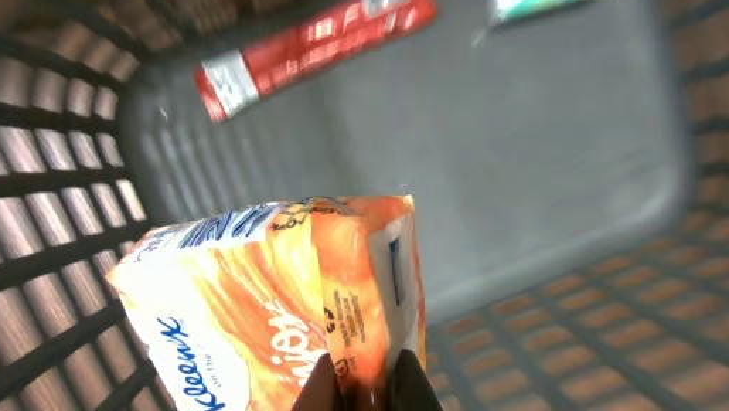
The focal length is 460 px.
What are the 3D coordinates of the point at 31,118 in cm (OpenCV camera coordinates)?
(-15.9, -4.2, 22.0)

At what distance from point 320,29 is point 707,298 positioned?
27.3cm

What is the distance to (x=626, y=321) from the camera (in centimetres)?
25.5

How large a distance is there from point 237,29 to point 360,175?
119mm

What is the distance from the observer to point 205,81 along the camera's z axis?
29.2 centimetres

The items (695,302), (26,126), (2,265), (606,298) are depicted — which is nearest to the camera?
(2,265)

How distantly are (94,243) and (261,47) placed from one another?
15.0 centimetres

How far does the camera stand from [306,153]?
0.306 meters

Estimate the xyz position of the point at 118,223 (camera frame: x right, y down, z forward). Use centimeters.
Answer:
(-14.2, 1.0, 26.4)

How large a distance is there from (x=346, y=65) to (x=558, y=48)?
0.470 feet

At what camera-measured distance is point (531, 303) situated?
302mm

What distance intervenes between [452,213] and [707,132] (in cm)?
17.5

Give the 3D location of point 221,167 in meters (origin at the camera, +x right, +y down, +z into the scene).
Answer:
(-0.094, -0.025, 0.304)

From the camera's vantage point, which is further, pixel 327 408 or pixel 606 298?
pixel 606 298

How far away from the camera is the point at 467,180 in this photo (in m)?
0.313

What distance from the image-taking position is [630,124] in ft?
1.032

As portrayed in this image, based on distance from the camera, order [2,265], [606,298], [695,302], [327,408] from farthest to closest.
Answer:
1. [606,298]
2. [695,302]
3. [2,265]
4. [327,408]

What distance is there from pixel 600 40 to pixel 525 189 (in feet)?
0.367

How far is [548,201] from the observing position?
317 mm

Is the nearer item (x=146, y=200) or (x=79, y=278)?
(x=79, y=278)

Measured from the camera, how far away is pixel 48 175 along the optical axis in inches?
8.91

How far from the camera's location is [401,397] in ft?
0.238

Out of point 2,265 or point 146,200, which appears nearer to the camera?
point 2,265
